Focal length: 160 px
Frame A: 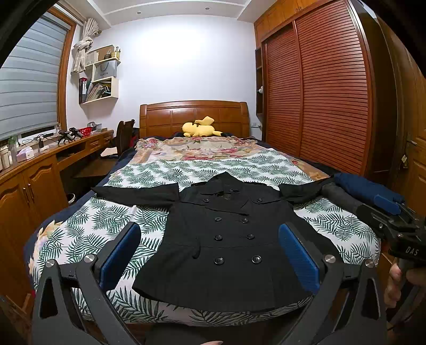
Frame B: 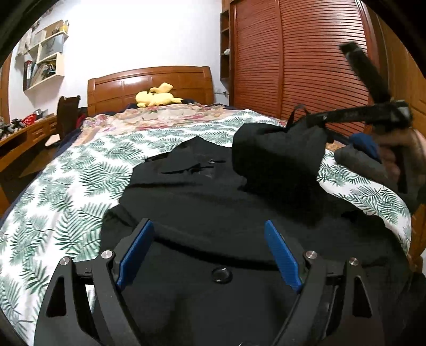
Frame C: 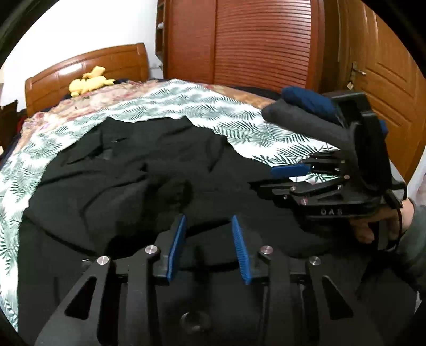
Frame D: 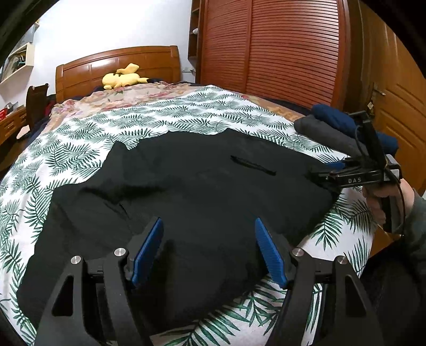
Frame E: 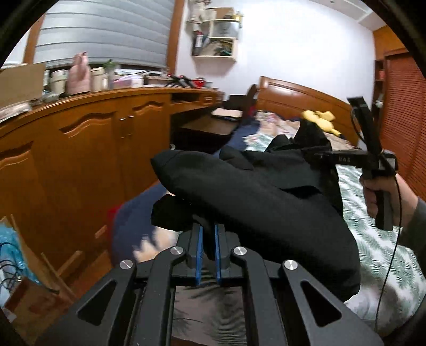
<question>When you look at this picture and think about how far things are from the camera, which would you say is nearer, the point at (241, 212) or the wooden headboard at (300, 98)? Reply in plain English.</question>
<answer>Between the point at (241, 212) and the wooden headboard at (300, 98), the one closer to the camera is the point at (241, 212).</answer>
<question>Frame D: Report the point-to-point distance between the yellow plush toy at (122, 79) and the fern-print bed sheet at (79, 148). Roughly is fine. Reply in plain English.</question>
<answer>A straight line from the yellow plush toy at (122, 79) to the fern-print bed sheet at (79, 148) would be 125 centimetres long.</answer>
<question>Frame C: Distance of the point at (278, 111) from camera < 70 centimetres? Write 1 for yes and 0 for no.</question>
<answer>1</answer>
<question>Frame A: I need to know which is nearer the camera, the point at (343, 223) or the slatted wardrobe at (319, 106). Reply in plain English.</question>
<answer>Out of the point at (343, 223) and the slatted wardrobe at (319, 106), closest to the camera is the point at (343, 223).</answer>
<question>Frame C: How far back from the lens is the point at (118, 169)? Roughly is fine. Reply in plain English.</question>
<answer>The scene depth at the point at (118, 169) is 28 centimetres.</answer>
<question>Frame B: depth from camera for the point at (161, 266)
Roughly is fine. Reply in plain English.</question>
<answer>The z-distance from the camera to the point at (161, 266) is 18 centimetres.</answer>
